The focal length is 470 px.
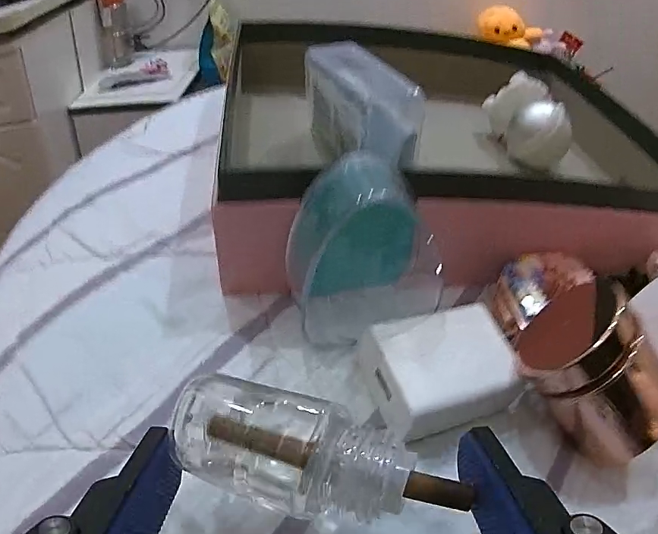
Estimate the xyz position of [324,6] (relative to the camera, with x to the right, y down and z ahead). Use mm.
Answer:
(-8, -752, 1198)

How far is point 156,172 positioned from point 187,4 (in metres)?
1.191

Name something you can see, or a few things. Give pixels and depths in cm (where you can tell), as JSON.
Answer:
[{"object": "white charger block", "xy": [439, 381], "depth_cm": 14.5}, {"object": "clear glass bottle", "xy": [276, 445]}, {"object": "clear case", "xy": [360, 243]}]

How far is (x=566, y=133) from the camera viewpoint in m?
0.272

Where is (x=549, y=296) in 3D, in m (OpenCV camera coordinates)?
(0.093, 0.011, 0.183)

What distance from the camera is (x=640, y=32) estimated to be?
3.803 feet

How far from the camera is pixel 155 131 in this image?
295mm

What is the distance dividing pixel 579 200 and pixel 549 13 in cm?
136.7

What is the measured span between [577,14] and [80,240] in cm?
152.6

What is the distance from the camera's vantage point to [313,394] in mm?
159

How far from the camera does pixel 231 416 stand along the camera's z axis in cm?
9.8

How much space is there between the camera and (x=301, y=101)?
33.6cm

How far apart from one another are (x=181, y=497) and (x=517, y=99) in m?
0.296

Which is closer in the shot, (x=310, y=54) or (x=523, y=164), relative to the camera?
(x=310, y=54)

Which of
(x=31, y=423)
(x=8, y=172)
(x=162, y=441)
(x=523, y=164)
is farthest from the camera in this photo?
(x=8, y=172)

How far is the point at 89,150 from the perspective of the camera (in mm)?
1077

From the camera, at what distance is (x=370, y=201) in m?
0.141

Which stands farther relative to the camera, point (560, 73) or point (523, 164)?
point (560, 73)
